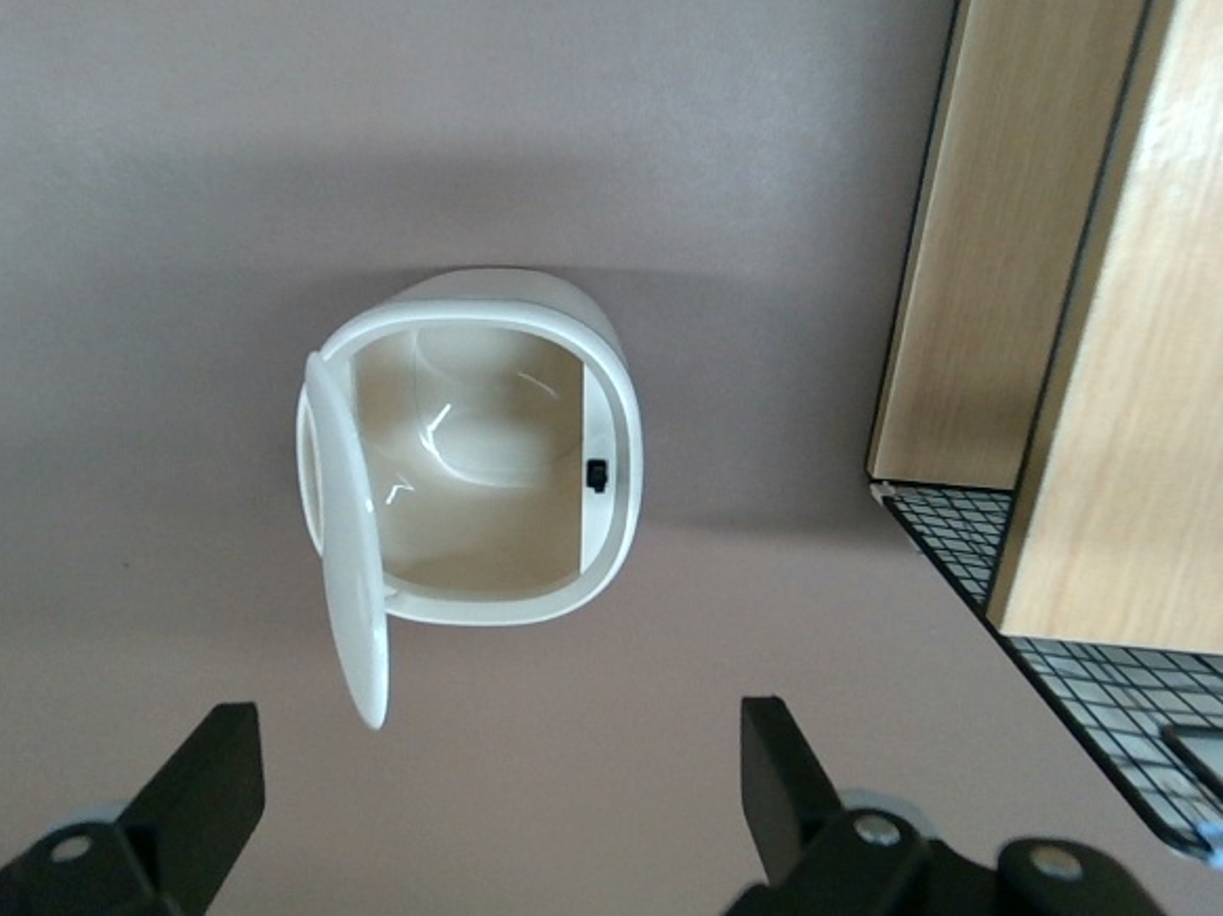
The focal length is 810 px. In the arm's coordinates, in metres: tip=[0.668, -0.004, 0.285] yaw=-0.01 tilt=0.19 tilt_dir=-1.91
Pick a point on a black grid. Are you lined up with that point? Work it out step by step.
Black grid: pixel (1118, 694)
Going straight down, the gripper lands at: (575, 350)
Error right in the picture ≈ 0.189 m
Error up in the picture ≈ -0.075 m
Picture right, in the arm's axes = (cos(yaw), sin(yaw)) = (cos(-0.01), sin(-0.01)) = (1.000, -0.010)
Picture up, in the arm's axes = (-sin(yaw), cos(yaw)) = (0.010, 1.000)
Move = error right × picture right + error up × picture up = 0.189 × (1.000, -0.010) + (-0.075) × (0.010, 1.000) = (0.188, -0.077) m
New position = tip + move = (0.668, -0.004) + (0.188, -0.077) = (0.856, -0.081) m
Distance to move = √(0.188² + (-0.077)²) = 0.203 m
Lined up (within 0.02 m)? 0.203 ≥ 0.02, so no
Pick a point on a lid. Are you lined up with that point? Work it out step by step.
Lid: pixel (343, 536)
Going straight down, the gripper lands at: (575, 350)
Error right in the picture ≈ -0.068 m
Error up in the picture ≈ -0.020 m
Picture right, in the arm's axes = (cos(yaw), sin(yaw)) = (cos(-0.01), sin(-0.01)) = (1.000, -0.010)
Picture up, in the arm's axes = (-sin(yaw), cos(yaw)) = (0.010, 1.000)
Move = error right × picture right + error up × picture up = -0.068 × (1.000, -0.010) + (-0.020) × (0.010, 1.000) = (-0.068, -0.019) m
New position = tip + move = (0.668, -0.004) + (-0.068, -0.019) = (0.600, -0.023) m
Distance to move = √((-0.068)² + (-0.019)²) = 0.071 m
Lined up (within 0.02 m)? 0.071 ≥ 0.02, so no
